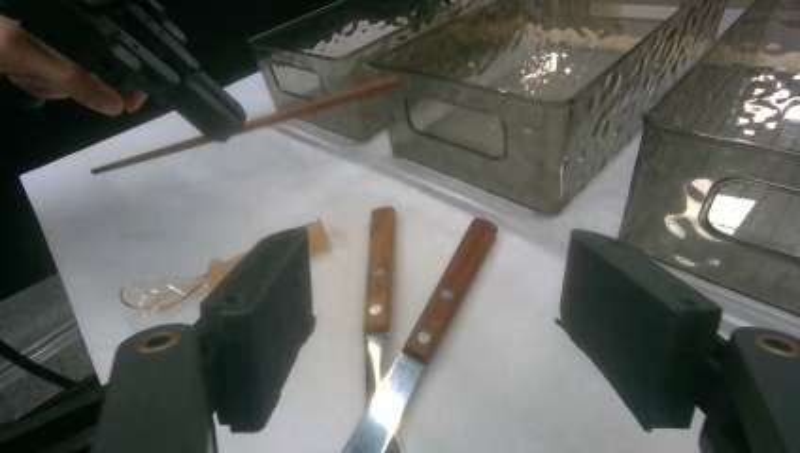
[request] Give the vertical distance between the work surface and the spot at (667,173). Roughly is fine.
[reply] 57 mm
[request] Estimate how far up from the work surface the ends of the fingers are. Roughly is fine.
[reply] 99 mm
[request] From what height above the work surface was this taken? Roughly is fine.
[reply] 179 mm
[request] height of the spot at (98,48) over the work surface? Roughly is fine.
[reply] 134 mm
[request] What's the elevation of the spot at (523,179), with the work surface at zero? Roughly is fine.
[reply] 24 mm
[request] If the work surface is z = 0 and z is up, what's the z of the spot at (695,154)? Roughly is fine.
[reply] 69 mm
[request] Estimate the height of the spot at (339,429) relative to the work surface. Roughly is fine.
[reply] 0 mm
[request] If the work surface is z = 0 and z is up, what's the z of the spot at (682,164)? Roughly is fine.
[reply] 63 mm
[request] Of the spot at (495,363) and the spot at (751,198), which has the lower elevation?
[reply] the spot at (495,363)
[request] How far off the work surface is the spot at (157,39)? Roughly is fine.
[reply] 123 mm
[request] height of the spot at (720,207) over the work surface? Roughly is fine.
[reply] 47 mm
